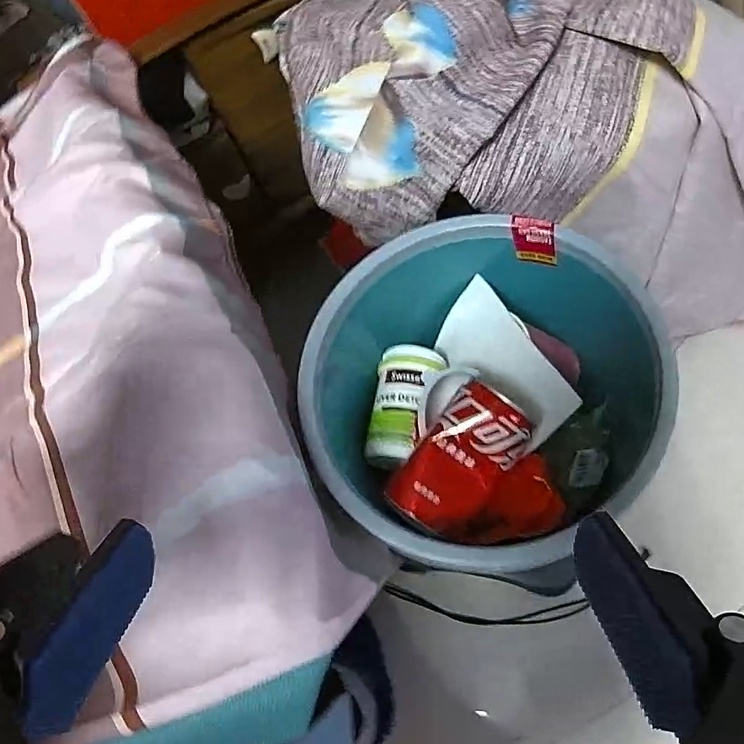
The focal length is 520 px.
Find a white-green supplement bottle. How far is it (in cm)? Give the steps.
Position in the image: (402, 404)
Edges: (374, 465), (419, 346)
Size in the image = sqrt((419 - 374)**2 + (465 - 346)**2) = 127 px
Real size ~ 9.5 cm
Distance = focal length * real size / size in the image = 520 * 9.5 / 127 = 38.9 cm
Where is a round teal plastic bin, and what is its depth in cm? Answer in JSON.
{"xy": [659, 375], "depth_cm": 27.1}
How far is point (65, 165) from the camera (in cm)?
36.0
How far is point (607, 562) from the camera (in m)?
0.091
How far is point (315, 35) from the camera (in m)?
0.386
